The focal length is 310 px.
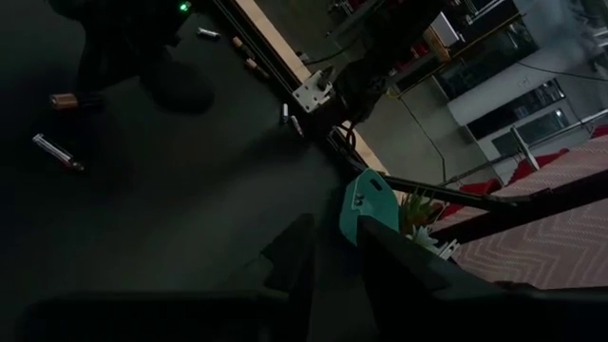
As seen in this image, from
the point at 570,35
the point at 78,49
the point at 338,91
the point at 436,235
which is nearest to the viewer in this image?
the point at 78,49

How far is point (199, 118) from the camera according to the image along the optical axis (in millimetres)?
428

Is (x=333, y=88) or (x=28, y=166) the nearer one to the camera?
(x=28, y=166)

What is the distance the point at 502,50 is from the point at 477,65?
37.5 cm

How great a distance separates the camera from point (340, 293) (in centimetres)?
47.3

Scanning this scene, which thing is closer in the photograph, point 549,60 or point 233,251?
point 233,251

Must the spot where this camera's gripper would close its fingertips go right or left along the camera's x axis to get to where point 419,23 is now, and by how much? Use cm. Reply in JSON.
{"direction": "right", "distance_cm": 14.7}

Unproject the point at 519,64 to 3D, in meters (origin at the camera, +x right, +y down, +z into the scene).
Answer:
(3.244, -1.669, 4.632)

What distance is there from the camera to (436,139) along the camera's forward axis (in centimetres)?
448.3

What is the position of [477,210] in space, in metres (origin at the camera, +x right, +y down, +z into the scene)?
(0.354, 0.076, 0.633)

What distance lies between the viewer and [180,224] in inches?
13.30

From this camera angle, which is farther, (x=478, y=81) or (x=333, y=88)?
(x=478, y=81)

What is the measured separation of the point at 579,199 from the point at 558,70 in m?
5.410

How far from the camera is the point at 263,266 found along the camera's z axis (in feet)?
0.220

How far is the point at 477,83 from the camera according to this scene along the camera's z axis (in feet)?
16.397

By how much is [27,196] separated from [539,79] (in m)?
5.901

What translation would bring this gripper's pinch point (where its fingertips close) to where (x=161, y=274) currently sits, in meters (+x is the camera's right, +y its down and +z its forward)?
(-0.152, 0.079, 0.190)

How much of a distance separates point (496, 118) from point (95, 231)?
5871mm

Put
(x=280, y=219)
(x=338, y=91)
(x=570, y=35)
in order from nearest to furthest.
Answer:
(x=280, y=219), (x=338, y=91), (x=570, y=35)

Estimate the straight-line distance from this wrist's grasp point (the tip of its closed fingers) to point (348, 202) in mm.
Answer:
441

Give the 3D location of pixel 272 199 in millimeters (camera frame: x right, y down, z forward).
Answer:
(-50, 39, 459)

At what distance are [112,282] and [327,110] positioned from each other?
45.2 cm

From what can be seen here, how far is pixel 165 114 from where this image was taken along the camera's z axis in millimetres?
389

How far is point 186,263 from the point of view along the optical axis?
32.3 centimetres

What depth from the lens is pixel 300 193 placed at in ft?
1.693

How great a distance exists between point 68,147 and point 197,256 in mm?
164

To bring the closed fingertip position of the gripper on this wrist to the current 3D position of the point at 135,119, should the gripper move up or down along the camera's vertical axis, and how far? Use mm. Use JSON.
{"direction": "up", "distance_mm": 83}
